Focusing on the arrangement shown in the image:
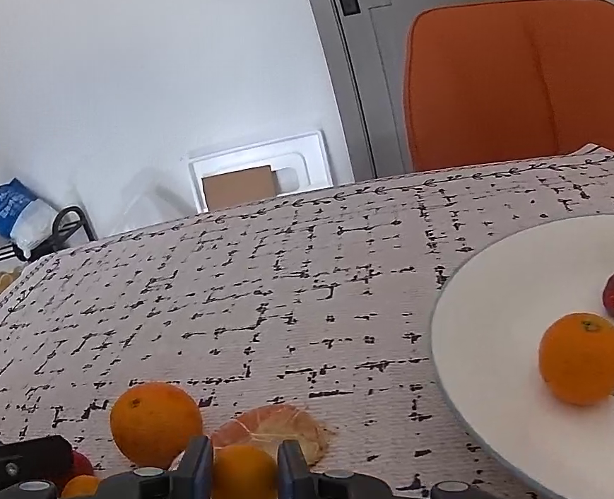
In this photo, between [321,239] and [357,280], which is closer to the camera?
[357,280]

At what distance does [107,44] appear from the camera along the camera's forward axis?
5.305 feet

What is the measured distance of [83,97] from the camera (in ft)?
5.579

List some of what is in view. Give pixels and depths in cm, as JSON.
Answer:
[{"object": "small orange", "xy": [244, 482], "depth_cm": 11.6}, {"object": "white plate", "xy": [481, 309], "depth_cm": 23.1}]

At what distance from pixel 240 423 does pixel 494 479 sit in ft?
0.349

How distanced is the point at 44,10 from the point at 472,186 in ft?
5.689

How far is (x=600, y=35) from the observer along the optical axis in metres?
0.658

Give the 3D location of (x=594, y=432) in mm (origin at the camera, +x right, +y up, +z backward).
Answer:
(116, -67, -177)

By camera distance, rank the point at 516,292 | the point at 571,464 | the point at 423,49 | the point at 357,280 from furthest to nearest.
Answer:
the point at 423,49 > the point at 357,280 > the point at 516,292 > the point at 571,464

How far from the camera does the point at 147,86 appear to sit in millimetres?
1675

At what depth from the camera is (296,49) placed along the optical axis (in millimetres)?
1586

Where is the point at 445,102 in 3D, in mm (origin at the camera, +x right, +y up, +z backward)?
(180, 193, -650)

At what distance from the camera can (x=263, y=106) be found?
167.7cm

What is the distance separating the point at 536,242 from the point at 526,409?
0.100 m

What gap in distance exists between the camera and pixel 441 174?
18.98 inches

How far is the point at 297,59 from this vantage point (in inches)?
63.00

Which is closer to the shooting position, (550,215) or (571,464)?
(571,464)

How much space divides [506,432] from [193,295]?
25.1 cm
